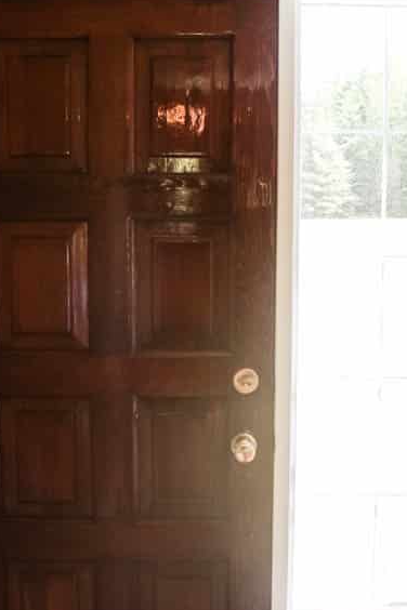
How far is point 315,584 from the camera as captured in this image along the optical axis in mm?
2343

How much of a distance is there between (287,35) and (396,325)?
32.5 inches

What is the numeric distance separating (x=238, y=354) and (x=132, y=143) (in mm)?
620

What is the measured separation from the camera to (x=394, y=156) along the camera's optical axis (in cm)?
221

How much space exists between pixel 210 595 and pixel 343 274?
3.18ft

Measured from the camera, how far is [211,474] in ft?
7.41

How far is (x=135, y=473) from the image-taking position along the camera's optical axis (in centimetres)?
225

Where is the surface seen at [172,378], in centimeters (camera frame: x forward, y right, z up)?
(221, -8, -20)

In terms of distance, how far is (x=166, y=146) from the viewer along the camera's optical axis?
7.07ft

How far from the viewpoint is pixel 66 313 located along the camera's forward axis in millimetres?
2206

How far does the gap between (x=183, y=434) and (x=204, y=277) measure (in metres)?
0.43

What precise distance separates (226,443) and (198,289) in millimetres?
431

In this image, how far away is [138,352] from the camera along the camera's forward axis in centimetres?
221

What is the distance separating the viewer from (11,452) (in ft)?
7.45

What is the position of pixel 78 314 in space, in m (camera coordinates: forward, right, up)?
(2.20, -0.33, -0.02)

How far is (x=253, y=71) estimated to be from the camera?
212 cm

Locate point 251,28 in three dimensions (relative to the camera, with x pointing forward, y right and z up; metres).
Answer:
(2.10, 0.12, 0.71)

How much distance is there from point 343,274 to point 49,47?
98 centimetres
